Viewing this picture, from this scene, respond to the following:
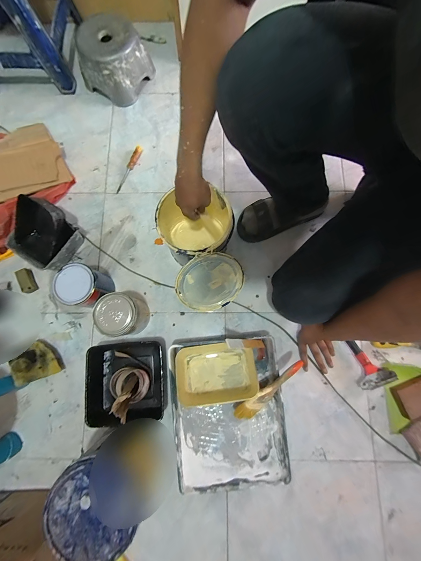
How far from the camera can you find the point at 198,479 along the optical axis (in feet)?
1.969

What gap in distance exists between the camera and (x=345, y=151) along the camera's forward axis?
16.77 inches

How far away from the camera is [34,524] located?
0.524m

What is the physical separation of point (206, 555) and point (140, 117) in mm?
1347

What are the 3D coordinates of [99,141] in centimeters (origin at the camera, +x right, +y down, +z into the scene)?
(-39.4, -49.6, 84.1)

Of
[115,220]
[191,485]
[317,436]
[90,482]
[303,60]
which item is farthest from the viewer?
[115,220]

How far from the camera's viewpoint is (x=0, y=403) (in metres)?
0.718

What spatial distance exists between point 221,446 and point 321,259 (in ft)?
1.774

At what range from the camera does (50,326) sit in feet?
2.347

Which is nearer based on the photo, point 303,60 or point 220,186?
point 303,60

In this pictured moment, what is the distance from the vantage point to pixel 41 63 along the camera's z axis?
78.1 centimetres

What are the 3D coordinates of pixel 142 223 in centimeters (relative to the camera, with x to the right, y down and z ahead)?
(-22.1, -18.6, 76.7)

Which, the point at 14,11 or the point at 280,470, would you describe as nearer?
the point at 280,470

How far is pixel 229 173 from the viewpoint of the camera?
80.3cm

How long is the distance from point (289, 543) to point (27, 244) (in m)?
1.110

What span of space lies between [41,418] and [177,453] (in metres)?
0.410

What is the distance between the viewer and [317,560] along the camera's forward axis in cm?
62.1

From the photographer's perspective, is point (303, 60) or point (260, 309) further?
point (260, 309)

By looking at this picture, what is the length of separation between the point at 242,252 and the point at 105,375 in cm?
55.0

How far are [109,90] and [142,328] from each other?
85.3 centimetres

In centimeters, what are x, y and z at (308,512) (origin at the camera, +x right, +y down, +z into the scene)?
(26.2, 62.0, 63.1)

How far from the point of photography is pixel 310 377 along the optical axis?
68.1 centimetres

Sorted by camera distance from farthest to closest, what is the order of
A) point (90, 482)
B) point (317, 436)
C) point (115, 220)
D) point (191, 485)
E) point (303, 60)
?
1. point (115, 220)
2. point (317, 436)
3. point (191, 485)
4. point (90, 482)
5. point (303, 60)
